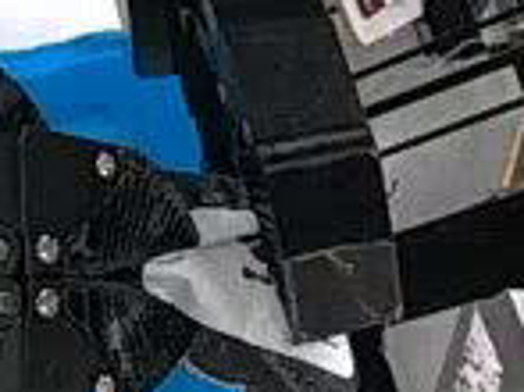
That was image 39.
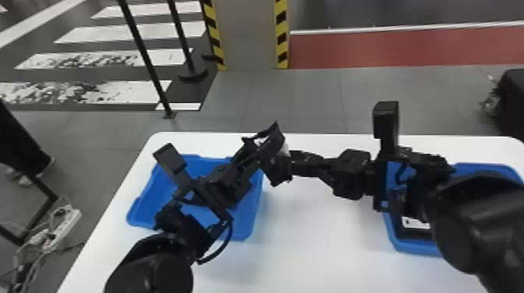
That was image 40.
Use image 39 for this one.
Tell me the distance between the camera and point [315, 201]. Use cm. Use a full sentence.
Point [315, 201] has a depth from the camera of 19.1 cm.

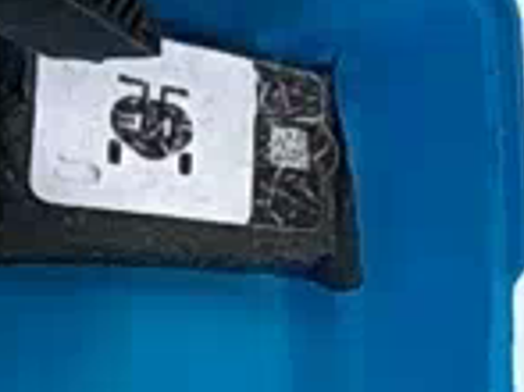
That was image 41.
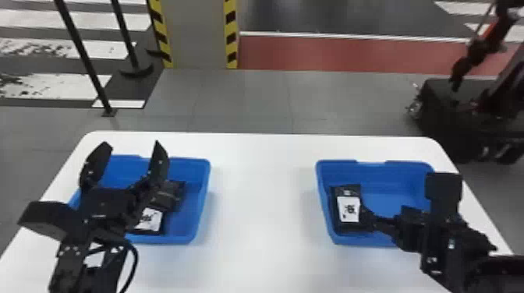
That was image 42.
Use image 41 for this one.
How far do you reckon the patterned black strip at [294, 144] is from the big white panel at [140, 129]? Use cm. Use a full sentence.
The distance separating the patterned black strip at [294, 144] and the big white panel at [140, 129] is roughly 6.0 cm.

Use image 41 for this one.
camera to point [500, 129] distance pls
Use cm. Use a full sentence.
The camera depth at point [500, 129] is 29.7 cm.

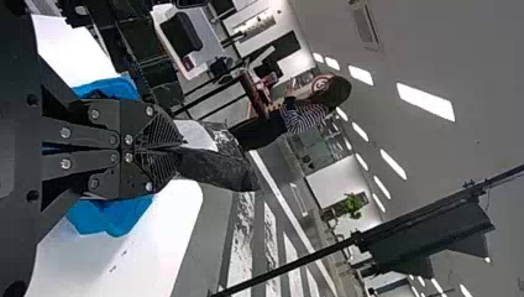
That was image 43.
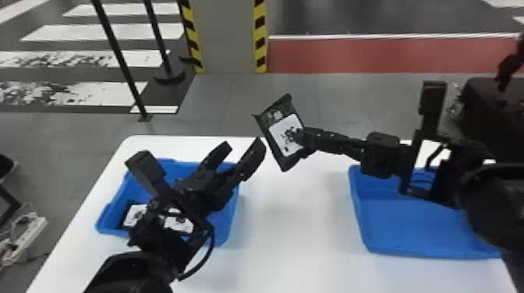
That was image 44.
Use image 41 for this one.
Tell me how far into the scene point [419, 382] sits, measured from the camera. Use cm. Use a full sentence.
Point [419, 382] is at a depth of 29.9 cm.

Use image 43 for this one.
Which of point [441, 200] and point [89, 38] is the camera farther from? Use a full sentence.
Of point [441, 200] and point [89, 38], the one farther from the camera is point [441, 200].

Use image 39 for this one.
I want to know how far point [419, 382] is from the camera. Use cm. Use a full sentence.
The range from the camera to point [419, 382] is 301.5 cm.

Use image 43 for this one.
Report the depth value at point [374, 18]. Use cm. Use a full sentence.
The camera depth at point [374, 18] is 382.4 cm.

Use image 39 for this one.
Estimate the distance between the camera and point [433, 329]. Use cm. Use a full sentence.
Point [433, 329] is at a depth of 336.4 cm.

